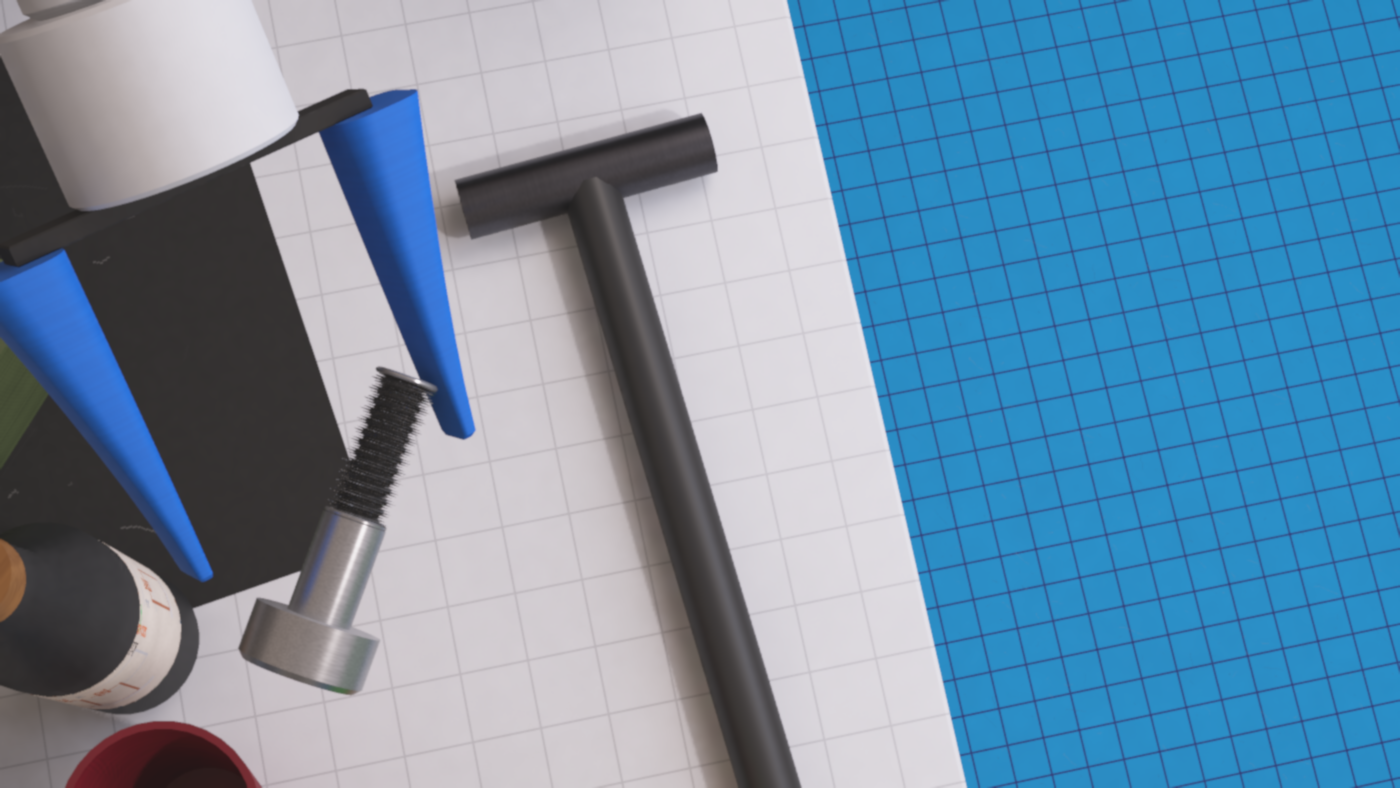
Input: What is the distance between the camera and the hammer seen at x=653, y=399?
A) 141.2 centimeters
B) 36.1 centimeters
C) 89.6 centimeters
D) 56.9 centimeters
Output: C
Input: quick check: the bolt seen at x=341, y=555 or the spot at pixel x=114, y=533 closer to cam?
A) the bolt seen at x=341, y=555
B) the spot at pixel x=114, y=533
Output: A
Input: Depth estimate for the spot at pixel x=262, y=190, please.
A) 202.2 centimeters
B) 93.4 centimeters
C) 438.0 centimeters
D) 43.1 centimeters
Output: B
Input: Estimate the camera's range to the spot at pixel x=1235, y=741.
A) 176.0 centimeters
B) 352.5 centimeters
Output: A
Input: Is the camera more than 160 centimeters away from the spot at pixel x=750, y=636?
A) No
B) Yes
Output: A
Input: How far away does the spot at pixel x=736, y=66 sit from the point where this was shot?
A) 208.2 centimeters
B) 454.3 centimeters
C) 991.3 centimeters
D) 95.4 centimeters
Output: D
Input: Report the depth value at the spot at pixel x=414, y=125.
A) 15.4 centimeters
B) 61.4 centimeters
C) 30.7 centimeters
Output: B
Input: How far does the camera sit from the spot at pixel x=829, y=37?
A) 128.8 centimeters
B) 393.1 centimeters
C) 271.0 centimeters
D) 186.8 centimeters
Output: D
